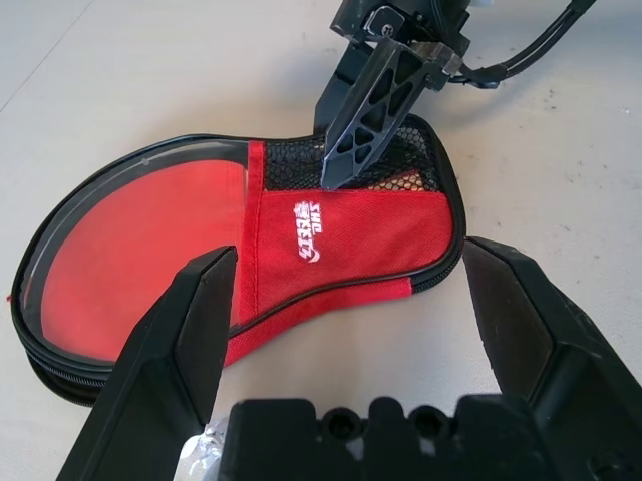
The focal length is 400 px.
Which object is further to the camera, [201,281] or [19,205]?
[19,205]

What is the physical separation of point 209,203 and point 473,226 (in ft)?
0.55

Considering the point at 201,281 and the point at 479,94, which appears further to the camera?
the point at 479,94

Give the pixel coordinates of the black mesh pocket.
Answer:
[385,160]

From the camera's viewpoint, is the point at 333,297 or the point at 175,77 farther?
the point at 175,77

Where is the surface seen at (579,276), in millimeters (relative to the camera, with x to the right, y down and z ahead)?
(133, 17, 203)

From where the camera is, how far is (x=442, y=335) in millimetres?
203

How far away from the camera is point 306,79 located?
0.33 metres

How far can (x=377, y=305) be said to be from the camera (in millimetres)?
218

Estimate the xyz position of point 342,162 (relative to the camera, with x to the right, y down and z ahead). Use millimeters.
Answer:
(13, -47, 234)

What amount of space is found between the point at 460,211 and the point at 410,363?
89 millimetres

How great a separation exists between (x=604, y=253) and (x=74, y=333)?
0.983 ft

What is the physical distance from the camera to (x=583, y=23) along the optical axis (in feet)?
0.96

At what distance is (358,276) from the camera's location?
219mm

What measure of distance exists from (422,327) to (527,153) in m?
0.13

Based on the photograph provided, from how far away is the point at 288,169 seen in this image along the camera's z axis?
0.27 meters

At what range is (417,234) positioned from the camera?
22.3 centimetres

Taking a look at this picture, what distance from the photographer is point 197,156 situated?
29.0 cm
